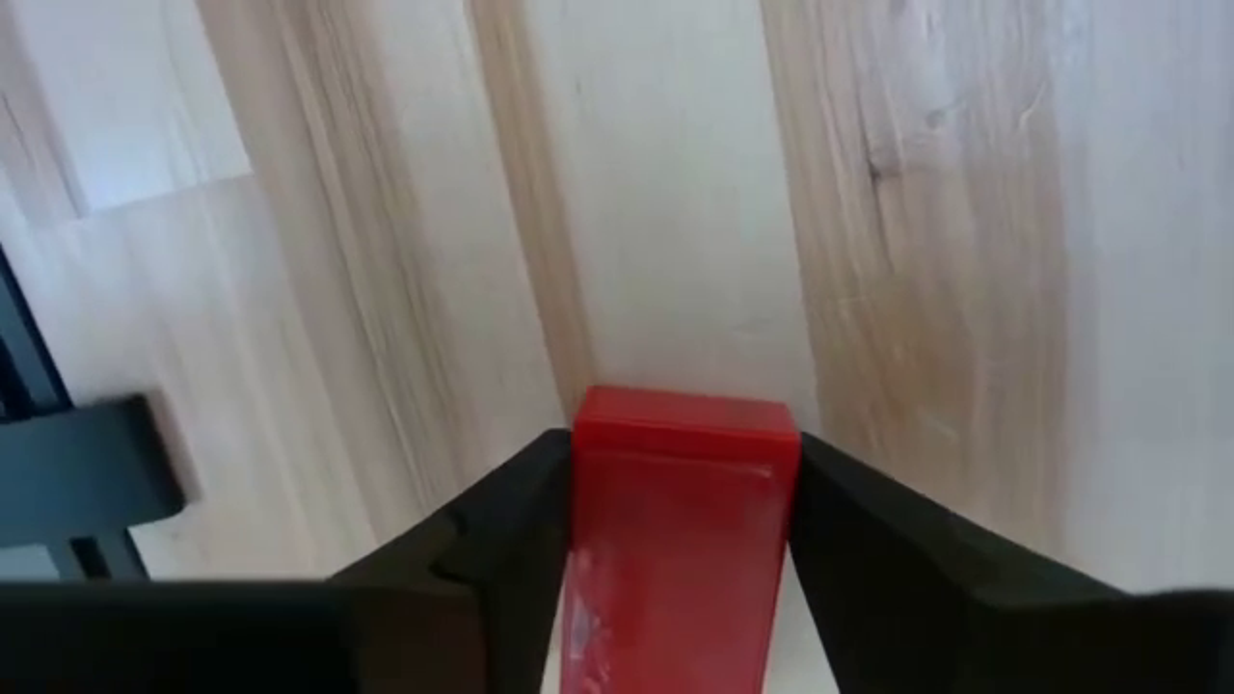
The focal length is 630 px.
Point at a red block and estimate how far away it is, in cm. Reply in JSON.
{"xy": [687, 459], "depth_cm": 8.9}
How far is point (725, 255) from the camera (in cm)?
9.2
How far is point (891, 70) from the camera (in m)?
0.083
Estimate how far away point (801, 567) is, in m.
0.095
